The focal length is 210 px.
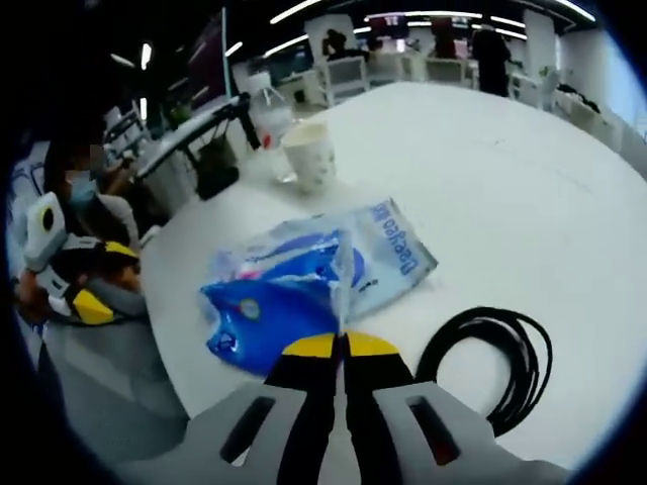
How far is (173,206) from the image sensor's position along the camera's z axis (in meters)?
1.34

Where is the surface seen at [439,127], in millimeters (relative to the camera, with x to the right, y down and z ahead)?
(219, -225, 365)

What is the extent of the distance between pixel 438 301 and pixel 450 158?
0.784ft

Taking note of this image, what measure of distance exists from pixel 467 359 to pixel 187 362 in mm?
259

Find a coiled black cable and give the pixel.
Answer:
[491, 364]

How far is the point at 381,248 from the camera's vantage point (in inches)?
7.28

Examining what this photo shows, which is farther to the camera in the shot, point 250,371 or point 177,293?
point 177,293

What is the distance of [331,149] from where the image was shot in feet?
0.83

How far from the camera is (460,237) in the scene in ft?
0.62

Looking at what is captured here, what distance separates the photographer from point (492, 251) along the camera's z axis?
6.59 inches

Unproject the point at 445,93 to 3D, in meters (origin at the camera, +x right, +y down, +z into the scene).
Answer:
(0.411, -0.526, 0.580)

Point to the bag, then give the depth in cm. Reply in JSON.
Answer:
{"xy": [303, 284], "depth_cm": 12.5}

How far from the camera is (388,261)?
0.17 meters

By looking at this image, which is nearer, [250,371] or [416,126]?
[250,371]

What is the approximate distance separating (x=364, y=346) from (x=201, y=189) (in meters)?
0.42

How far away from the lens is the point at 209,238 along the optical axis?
284mm

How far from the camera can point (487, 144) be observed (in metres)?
0.29

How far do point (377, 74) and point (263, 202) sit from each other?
2842mm

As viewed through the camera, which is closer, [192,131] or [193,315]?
[193,315]
